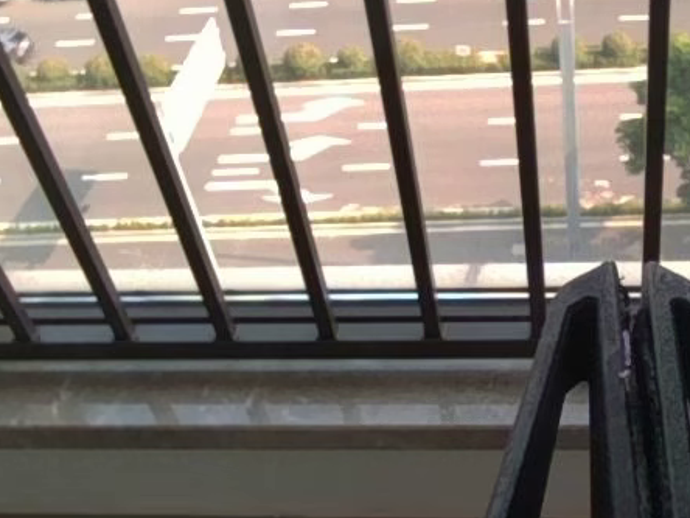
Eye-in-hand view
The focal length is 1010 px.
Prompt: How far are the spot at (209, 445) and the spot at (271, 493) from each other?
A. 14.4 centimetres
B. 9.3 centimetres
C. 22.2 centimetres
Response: B.

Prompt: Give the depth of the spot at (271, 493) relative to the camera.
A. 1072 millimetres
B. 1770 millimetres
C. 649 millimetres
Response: A.

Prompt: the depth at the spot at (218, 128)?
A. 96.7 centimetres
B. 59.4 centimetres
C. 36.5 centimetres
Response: A.

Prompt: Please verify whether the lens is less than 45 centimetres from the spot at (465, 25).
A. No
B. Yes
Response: A.

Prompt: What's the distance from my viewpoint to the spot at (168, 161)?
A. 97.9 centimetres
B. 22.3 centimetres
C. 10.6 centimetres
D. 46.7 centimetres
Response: A.

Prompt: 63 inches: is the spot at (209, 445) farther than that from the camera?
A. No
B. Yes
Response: A.

